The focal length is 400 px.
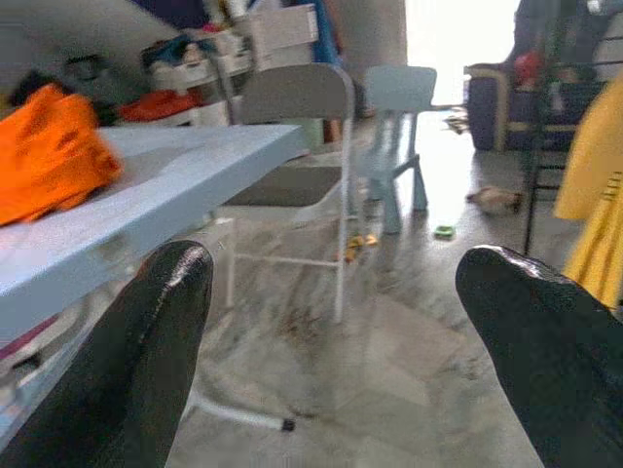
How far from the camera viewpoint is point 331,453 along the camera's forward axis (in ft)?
2.85

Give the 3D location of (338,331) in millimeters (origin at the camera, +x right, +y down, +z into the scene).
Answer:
(71, 291, 1172)

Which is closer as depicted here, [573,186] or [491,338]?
[491,338]

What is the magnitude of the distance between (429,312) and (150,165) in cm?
90.0

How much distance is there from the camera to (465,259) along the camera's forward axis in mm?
108

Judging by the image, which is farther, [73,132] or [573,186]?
[573,186]

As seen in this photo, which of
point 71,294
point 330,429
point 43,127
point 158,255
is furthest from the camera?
point 330,429

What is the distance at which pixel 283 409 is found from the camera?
3.184ft

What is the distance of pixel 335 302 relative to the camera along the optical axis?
1282 mm

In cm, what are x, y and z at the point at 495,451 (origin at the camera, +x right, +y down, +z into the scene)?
(38.1, 46.1, 83.2)

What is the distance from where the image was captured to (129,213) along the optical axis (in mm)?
451

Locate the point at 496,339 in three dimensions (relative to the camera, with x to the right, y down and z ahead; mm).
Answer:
(39, 23, 85)

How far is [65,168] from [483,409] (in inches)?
37.00

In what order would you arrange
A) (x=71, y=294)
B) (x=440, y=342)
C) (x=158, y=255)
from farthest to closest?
1. (x=440, y=342)
2. (x=71, y=294)
3. (x=158, y=255)

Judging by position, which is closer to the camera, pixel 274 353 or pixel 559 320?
pixel 559 320

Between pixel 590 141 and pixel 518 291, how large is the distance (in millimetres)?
665

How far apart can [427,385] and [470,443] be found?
0.16 meters

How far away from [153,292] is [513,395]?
0.08 meters

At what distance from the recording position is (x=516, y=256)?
3.71 inches

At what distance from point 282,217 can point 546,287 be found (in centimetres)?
99.5

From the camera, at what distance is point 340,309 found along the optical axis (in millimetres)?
1204

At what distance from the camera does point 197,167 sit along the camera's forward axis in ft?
1.83

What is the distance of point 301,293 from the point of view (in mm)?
1344
